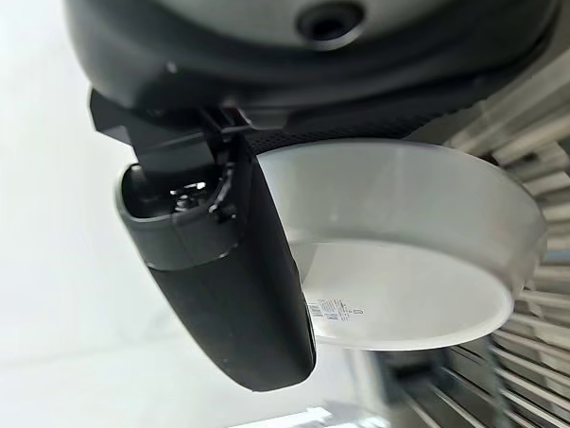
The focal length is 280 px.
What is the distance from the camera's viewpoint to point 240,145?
6.3 cm

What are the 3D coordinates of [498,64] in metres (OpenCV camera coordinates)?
(0.035, -0.024, 0.047)

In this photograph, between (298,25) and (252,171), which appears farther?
(252,171)

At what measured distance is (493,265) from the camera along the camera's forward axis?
110 mm

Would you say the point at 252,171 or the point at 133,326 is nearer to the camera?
the point at 252,171

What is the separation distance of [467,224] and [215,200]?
0.320 feet

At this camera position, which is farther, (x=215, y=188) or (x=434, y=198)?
(x=434, y=198)

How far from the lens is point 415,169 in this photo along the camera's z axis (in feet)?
0.347

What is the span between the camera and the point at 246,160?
64mm

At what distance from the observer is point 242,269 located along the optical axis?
6.1 centimetres

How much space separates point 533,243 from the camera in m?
0.121

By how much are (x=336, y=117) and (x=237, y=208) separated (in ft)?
0.090

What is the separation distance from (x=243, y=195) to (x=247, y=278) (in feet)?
0.060

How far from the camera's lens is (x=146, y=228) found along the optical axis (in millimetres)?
57

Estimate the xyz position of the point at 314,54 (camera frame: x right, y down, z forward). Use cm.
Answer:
(0.5, -2.5, 4.6)

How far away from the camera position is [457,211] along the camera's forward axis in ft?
0.350
